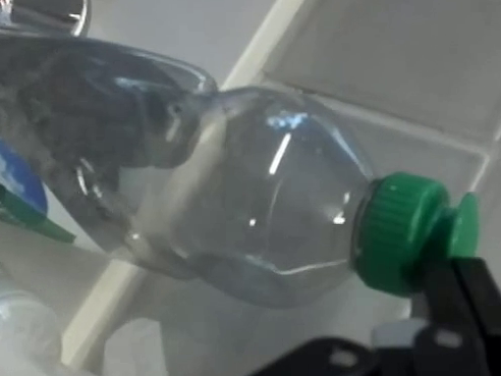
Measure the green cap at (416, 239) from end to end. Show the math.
Real size ≈ 2.8 cm
Edge pixels: (404, 294), (431, 179)
Size in the image = sqrt((431 - 404)^2 + (294 - 179)^2) = 118 px
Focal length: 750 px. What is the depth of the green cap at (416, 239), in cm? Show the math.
Distance from the camera = focal length * real size / size in the image = 750 * 2.8 / 118 = 17.8 cm
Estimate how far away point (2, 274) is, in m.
0.209
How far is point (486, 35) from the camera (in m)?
0.270
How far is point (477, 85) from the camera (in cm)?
26.3
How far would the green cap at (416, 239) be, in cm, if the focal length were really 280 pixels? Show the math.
Distance from the camera = focal length * real size / size in the image = 280 * 2.8 / 118 = 6.6 cm
